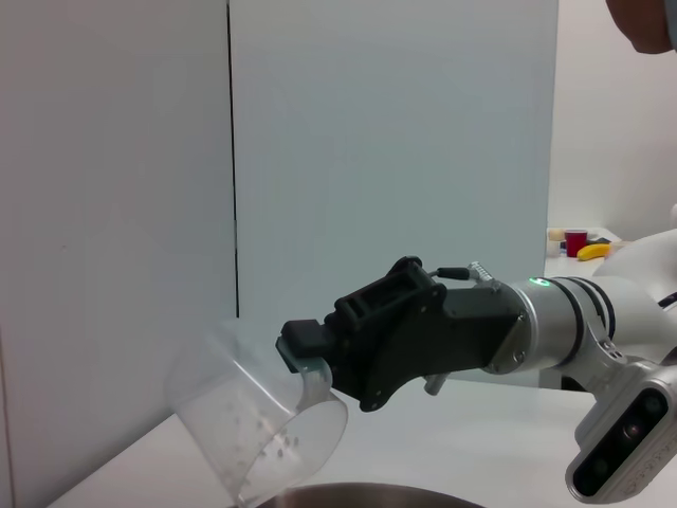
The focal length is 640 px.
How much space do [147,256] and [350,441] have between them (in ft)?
0.922

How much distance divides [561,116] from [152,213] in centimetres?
192.4

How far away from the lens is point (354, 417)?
0.707 meters

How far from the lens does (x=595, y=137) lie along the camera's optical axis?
7.354ft

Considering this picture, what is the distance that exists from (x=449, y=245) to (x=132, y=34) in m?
0.427

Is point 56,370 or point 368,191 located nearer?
point 56,370

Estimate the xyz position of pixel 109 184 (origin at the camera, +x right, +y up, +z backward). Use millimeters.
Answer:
(-207, 68, -607)

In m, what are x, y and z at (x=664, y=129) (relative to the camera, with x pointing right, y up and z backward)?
(1.117, 0.427, -2.182)

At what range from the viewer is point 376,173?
80.5 cm

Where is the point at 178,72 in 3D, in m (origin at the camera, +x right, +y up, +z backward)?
(-0.168, 0.203, -0.712)

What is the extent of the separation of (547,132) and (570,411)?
31.4 cm

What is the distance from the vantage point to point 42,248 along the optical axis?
52.8 cm

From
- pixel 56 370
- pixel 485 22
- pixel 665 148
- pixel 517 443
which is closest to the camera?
pixel 56 370

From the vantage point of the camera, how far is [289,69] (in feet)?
2.658

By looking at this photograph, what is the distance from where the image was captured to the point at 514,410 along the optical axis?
28.31 inches

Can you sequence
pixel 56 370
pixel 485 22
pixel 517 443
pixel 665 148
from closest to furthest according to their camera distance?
1. pixel 56 370
2. pixel 517 443
3. pixel 485 22
4. pixel 665 148

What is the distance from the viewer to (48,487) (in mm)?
549

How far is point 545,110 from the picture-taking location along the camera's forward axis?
2.430 ft

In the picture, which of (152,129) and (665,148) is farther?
(665,148)

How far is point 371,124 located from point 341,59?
8.7 centimetres

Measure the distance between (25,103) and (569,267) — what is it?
5.091ft

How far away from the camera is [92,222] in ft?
1.921

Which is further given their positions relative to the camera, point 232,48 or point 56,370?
point 232,48
